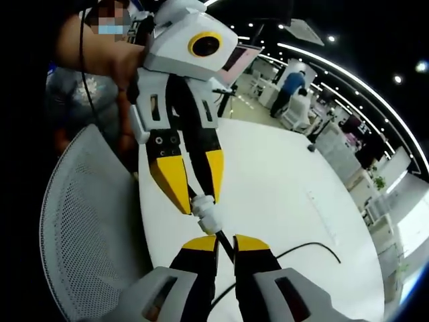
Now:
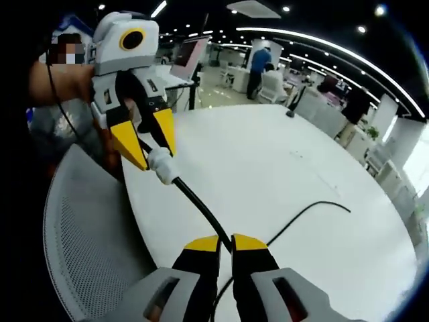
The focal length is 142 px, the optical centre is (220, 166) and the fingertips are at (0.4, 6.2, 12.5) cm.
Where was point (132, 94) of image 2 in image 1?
[181, 108]
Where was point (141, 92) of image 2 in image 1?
[194, 114]
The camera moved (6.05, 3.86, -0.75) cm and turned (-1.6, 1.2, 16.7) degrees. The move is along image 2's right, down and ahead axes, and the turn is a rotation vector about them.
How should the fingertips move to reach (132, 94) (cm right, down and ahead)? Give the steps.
Same point in image 1: (181, 108)
Lens distortion: too large to triangulate
Depth ≈ 14.3 cm
Right of the camera ≈ -11.7 cm
Down from the camera ≈ -9.6 cm
Offset = (right, down, depth) - fingertips = (-11.7, -9.6, 14.3) - (0.4, 6.2, 12.5) = (-12.1, -15.8, 1.8) cm
Is that point where the fingertips would close? no
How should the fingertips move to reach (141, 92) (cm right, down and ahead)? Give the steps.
Same point in image 1: (194, 114)
Lens distortion: too large to triangulate
Depth ≈ 13.6 cm
Right of the camera ≈ -9.6 cm
Down from the camera ≈ -8.9 cm
Offset = (right, down, depth) - fingertips = (-9.6, -8.9, 13.6) - (0.4, 6.2, 12.5) = (-10.0, -15.1, 1.1) cm
Is that point where the fingertips would close? no
